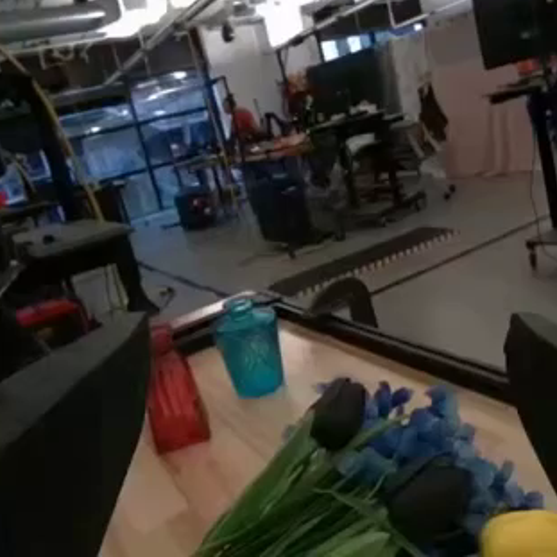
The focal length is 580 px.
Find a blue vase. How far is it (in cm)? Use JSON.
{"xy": [248, 325], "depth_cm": 58.4}
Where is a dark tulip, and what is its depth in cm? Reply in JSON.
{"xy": [339, 407], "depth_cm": 36.5}
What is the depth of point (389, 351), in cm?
60.4
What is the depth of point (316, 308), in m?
0.73
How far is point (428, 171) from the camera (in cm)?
556.7
